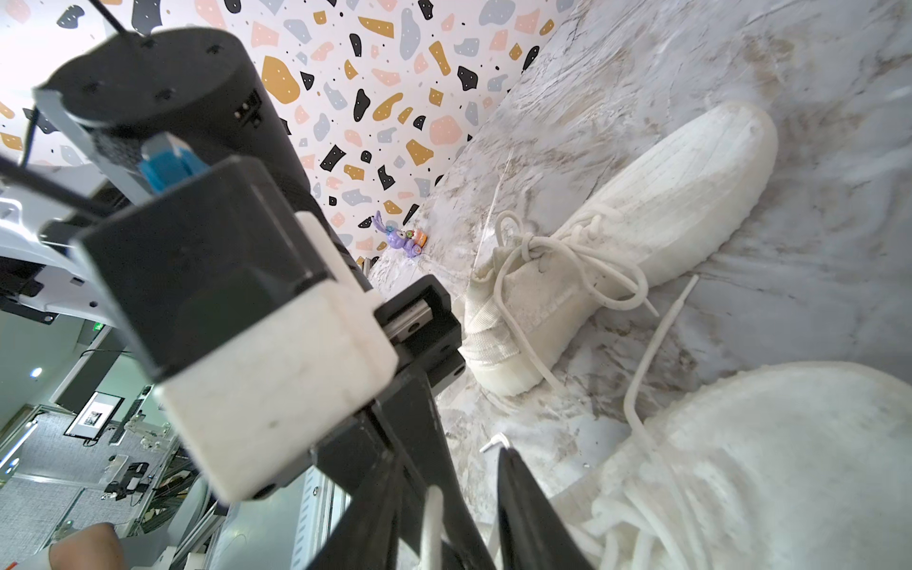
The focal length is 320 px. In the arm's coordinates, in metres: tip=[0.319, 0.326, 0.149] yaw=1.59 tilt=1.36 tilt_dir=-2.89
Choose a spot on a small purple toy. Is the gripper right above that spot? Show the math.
Small purple toy: at (399, 239)
Going straight down, the gripper lands at: (592, 516)
Offset right in the image ≈ -0.208 m
Offset up in the image ≈ 0.376 m
Image right, in the arm's axes = (cos(yaw), sin(yaw)) = (cos(1.59), sin(1.59)) = (-0.019, 1.000)
Image up, in the arm's axes = (-sin(yaw), cos(yaw)) = (-1.000, -0.019)
Move = offset right * image right + offset up * image up = -0.208 * (-0.019, 1.000) + 0.376 * (-1.000, -0.019) = (-0.372, -0.215) m
Goal = tip + move = (0.319, 0.326) + (-0.372, -0.215) = (-0.053, 0.111) m
Distance to move = sqrt((-0.372)^2 + (-0.215)^2) = 0.430 m
Lined up (within 0.02 m)? 0.430 >= 0.02, so no
